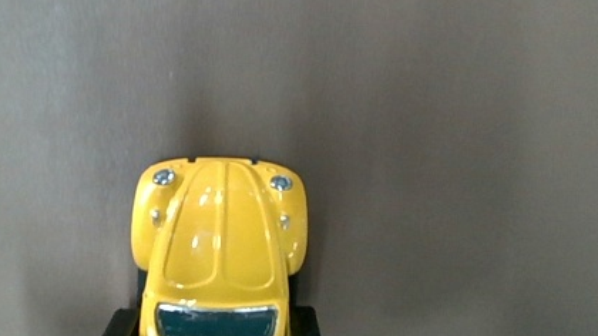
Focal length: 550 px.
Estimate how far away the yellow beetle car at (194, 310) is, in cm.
12.8
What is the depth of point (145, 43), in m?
0.16
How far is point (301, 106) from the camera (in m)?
0.16
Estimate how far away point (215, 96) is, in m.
0.16
